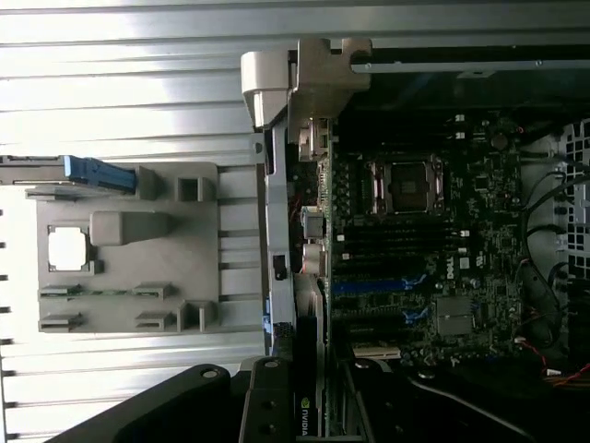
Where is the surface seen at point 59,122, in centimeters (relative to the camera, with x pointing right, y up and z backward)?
(-29.1, 12.8, -44.4)

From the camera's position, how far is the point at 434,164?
43.5 cm

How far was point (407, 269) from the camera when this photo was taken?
1.441 feet

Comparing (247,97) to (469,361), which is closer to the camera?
(247,97)

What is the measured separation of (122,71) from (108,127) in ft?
0.235

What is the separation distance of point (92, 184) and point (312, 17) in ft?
1.071

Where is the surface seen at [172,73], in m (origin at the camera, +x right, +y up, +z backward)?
(-0.150, 0.188, -0.446)

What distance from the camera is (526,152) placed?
0.452 m

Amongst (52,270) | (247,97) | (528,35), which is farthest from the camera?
(528,35)

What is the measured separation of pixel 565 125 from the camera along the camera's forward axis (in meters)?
0.447

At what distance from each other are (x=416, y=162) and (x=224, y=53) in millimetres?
270

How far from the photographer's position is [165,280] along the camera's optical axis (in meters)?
0.446

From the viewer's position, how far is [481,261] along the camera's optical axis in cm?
44.3

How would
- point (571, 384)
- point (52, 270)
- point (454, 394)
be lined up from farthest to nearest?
point (52, 270) > point (571, 384) > point (454, 394)

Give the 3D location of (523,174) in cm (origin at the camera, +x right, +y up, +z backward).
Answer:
(28.7, 6.4, -45.1)

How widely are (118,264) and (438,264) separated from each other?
392 mm

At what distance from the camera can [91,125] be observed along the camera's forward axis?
17.53 inches

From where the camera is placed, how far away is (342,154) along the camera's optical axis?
433 mm

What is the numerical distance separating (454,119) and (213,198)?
0.993 feet

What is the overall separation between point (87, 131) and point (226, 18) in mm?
222

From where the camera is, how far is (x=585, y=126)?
1.381ft

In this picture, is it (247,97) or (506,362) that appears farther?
(506,362)

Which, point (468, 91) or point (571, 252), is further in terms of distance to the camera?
point (571, 252)
